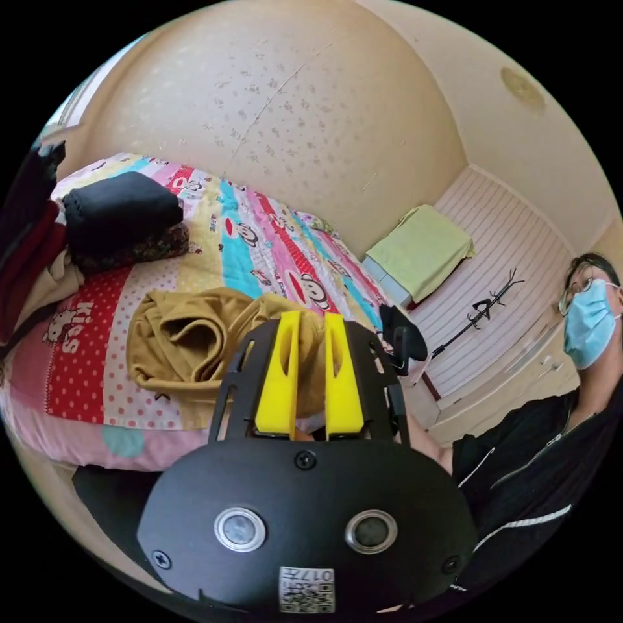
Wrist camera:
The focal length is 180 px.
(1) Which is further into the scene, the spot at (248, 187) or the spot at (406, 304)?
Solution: spot at (406, 304)
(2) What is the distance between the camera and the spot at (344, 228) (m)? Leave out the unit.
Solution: 2.18
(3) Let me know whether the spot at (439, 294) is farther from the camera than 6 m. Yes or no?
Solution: no
